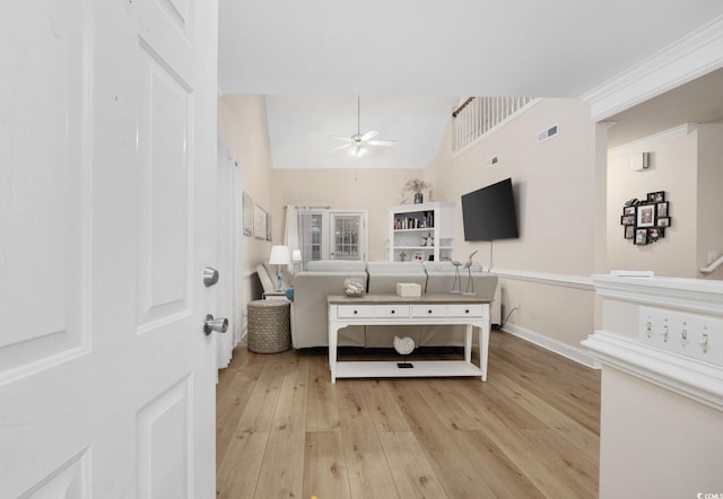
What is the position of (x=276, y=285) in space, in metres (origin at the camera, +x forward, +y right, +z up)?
(5.57, -1.36, -0.57)

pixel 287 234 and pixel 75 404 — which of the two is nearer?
pixel 75 404

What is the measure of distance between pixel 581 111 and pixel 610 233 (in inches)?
65.9

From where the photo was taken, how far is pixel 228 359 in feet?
10.3

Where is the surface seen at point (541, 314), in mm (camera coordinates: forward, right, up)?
(3869, 1997, -720)

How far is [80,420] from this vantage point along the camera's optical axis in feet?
1.66

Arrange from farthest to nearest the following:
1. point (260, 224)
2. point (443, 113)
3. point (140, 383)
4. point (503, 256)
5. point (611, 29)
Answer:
point (443, 113) > point (260, 224) > point (503, 256) > point (611, 29) > point (140, 383)

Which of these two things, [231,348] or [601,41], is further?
[231,348]

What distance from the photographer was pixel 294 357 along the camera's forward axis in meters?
3.44

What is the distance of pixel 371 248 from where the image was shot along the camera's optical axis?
25.0 ft

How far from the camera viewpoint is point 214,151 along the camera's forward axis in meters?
1.04

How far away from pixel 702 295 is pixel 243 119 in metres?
4.73

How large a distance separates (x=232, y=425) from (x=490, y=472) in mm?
1461

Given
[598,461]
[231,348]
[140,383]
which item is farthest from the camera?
[231,348]

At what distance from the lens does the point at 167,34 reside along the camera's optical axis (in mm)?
756

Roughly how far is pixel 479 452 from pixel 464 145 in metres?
5.10

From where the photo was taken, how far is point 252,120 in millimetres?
5160

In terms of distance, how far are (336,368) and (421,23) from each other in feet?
8.50

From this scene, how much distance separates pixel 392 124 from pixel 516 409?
19.0ft

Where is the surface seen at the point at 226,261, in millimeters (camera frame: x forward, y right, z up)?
(3213, -1242, -109)

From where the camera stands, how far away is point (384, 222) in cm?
768

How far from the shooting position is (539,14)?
6.99 ft
